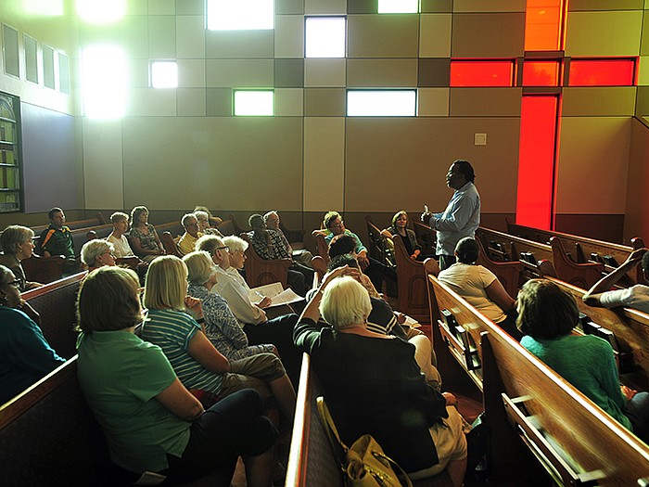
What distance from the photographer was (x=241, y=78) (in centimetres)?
835

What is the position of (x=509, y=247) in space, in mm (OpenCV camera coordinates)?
(1978, 39, 5594)

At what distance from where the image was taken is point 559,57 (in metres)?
8.11

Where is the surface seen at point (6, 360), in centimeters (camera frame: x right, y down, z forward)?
(-120, 44, 198)

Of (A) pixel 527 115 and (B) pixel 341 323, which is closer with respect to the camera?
(B) pixel 341 323

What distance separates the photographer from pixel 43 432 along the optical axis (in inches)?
55.5

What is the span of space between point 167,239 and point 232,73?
13.4 feet

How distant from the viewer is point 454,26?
26.5ft

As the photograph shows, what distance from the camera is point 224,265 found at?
3.24m

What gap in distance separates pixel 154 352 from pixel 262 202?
23.2 ft

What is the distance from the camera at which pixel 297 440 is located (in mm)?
1135

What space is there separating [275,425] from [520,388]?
1200 mm

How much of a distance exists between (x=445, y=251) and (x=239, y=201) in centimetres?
501

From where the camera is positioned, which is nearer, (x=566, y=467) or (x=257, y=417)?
(x=566, y=467)

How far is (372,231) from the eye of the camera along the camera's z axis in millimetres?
7626

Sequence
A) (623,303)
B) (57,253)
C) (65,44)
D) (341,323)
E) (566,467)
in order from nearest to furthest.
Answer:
(566,467)
(341,323)
(623,303)
(57,253)
(65,44)

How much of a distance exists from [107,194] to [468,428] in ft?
25.3

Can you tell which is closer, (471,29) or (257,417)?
(257,417)

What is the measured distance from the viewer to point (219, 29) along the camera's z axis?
8.29 metres

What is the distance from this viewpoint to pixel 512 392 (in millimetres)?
1918

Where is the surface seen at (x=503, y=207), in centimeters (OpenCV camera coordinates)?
(287, -58, 836)

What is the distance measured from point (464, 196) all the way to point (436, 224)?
1.02 ft

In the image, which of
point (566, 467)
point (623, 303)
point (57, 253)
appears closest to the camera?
point (566, 467)
